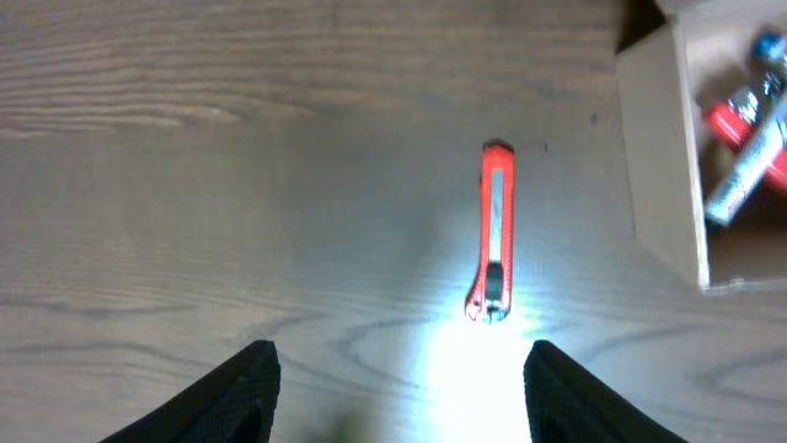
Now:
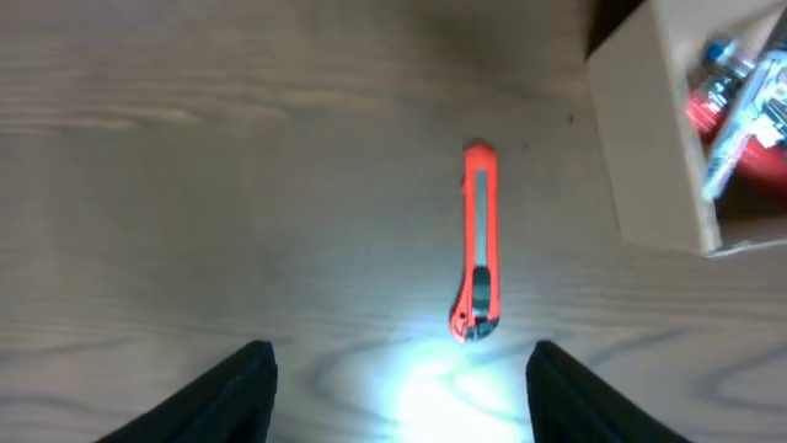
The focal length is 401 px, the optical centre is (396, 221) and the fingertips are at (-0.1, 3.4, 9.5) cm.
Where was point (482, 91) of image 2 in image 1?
[505, 91]
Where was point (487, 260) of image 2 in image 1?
[501, 256]
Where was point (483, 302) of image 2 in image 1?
[496, 293]
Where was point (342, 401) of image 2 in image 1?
[370, 366]
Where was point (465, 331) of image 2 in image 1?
[478, 317]
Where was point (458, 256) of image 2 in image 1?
[475, 250]
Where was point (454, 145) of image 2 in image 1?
[475, 144]
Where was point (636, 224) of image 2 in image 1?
[649, 233]
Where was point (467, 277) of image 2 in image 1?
[482, 271]
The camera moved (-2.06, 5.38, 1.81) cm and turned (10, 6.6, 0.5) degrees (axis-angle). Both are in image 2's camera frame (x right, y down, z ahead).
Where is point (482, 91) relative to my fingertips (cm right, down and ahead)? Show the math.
In image 1: (505, 91)
Lens distortion: small
Corrected for the turn = (505, 91) rotated by (-10, -6.6, -0.5) degrees = (453, 166)
Parallax in y = 166 - 91 = 75 px
Pixels from centre = 166 - 221 = -55 px
Depth = (focal length * move down - pixels from centre * move ahead) / parallax = (401 * 5.38 - (-55) * 1.81) / 75 = (2157.38 - (-99.55)) / 75 = 2256.93 / 75 = 30.1 cm
Right of the camera = (x - centre x) * depth / focal length = (482 - 396) * 30.1 / 401 = 6.5 cm
Down from the camera = (y - centre y) * depth / focal length = (91 - 221) * 30.1 / 401 = -9.8 cm
Offset = (right, down, depth) - fingertips = (6.5, -9.8, 30.1) - (-0.1, 3.4, 9.5) = (6.6, -13.2, 20.6) cm
Between the fingers? no
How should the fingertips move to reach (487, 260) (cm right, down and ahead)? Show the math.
In image 1: (501, 256)
Lens distortion: small
Corrected for the turn = (501, 256) rotated by (-10, -6.6, -0.5) degrees = (456, 326)
Parallax in y = 326 - 260 = 66 px
Pixels from centre = 326 - 221 = 105 px
Depth = (focal length * move down - pixels from centre * move ahead) / parallax = (401 * 5.38 - 105 * 1.81) / 66 = (2157.38 - 190.05) / 66 = 1967.33 / 66 = 29.8 cm
Right of the camera = (x - centre x) * depth / focal length = (487 - 396) * 29.8 / 401 = 6.8 cm
Down from the camera = (y - centre y) * depth / focal length = (260 - 221) * 29.8 / 401 = 2.9 cm
Offset = (right, down, depth) - fingertips = (6.8, 2.9, 29.8) - (-0.1, 3.4, 9.5) = (6.9, -0.5, 20.3) cm
Between the fingers? no
